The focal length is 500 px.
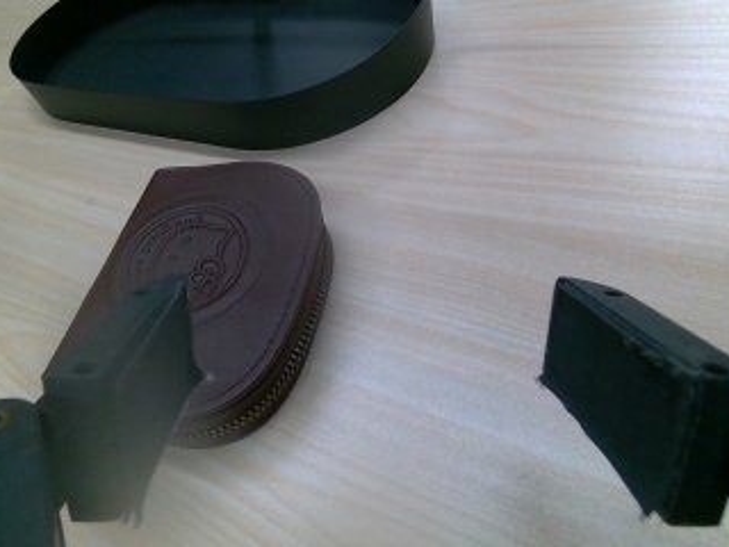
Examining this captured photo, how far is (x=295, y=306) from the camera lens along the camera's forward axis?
0.525ft

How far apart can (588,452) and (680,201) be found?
9.9 cm

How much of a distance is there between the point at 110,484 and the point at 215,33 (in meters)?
0.333

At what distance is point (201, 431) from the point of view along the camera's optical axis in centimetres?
14.8

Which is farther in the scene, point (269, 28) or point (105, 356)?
point (269, 28)

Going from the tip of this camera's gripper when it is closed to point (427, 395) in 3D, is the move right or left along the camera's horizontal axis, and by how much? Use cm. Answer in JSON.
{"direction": "right", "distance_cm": 2.0}

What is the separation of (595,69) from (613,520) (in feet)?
0.622

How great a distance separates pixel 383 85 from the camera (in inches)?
9.35

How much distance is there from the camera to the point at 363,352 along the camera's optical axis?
0.567ft

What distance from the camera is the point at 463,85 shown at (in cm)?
24.4

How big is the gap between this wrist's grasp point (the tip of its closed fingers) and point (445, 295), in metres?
0.073

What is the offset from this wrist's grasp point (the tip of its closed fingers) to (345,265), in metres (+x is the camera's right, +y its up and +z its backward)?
(-0.008, 0.010, -0.083)

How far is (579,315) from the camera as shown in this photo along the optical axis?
89 millimetres

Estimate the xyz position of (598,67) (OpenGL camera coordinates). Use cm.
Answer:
(10.5, 9.4, -23.2)

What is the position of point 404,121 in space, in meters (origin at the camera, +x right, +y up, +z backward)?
(0.018, 0.072, -0.238)

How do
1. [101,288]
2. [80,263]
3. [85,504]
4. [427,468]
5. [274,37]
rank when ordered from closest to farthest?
1. [85,504]
2. [427,468]
3. [101,288]
4. [80,263]
5. [274,37]

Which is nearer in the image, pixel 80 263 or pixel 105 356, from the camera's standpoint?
pixel 105 356

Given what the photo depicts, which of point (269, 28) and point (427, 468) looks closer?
point (427, 468)

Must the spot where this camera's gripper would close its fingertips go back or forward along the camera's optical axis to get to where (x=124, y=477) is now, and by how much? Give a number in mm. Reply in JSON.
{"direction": "back", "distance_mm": 46}

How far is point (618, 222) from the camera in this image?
183 millimetres

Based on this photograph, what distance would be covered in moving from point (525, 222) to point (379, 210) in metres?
0.057

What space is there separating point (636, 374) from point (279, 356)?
103mm

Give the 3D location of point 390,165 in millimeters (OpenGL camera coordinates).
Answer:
(11, 48, -223)

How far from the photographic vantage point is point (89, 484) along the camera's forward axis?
0.213 feet

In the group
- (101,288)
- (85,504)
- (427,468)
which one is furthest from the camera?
(101,288)

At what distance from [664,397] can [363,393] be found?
0.344ft

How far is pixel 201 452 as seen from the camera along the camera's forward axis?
16.1cm
